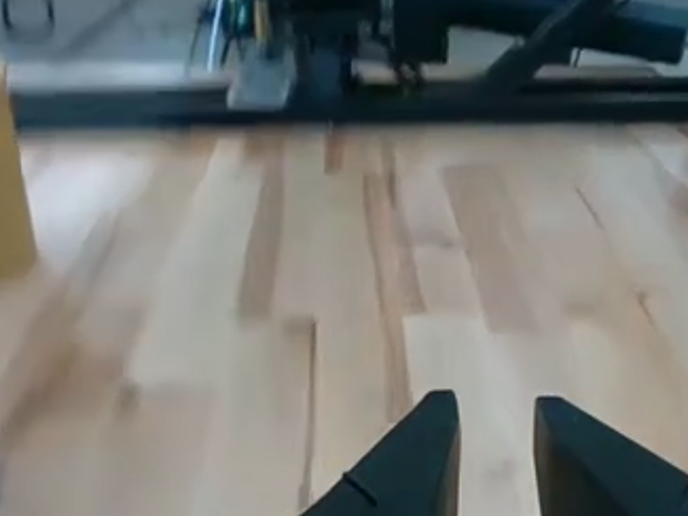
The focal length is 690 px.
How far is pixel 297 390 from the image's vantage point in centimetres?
31.5

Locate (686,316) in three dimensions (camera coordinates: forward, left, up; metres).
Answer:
(0.347, -0.184, -0.031)

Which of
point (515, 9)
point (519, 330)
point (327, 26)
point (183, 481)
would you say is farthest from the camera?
point (515, 9)

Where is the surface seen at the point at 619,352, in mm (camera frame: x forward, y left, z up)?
(324, -137, -47)

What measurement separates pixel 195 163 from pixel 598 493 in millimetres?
502

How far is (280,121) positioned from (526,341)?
340 millimetres

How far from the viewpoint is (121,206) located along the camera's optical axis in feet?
1.595

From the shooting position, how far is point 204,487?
0.885 feet

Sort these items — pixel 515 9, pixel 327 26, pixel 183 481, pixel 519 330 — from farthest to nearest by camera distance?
pixel 515 9, pixel 327 26, pixel 519 330, pixel 183 481

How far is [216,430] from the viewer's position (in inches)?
11.65

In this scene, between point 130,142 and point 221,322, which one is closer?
point 221,322

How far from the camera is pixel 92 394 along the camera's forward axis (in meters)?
0.322

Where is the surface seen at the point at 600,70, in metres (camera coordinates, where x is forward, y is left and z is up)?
(0.697, -0.267, 0.195)

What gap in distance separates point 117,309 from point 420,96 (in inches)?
13.02

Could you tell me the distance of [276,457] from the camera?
28.0cm

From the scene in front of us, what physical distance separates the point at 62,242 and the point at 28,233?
0.020 m

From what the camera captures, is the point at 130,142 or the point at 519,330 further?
the point at 130,142

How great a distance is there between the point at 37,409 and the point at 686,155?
1.598 ft

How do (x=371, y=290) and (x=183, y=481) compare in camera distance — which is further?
(x=371, y=290)

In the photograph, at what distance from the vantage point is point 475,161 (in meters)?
0.532

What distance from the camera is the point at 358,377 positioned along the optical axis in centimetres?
32.0

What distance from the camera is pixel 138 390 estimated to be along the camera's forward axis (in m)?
0.322
